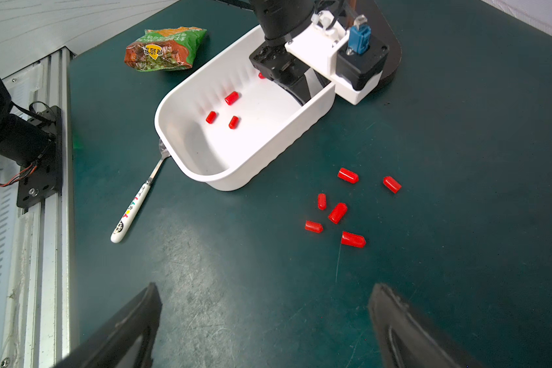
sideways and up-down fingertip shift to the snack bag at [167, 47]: 16.4 centimeters to the left and 10.2 centimeters up
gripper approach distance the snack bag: 36.5 centimeters
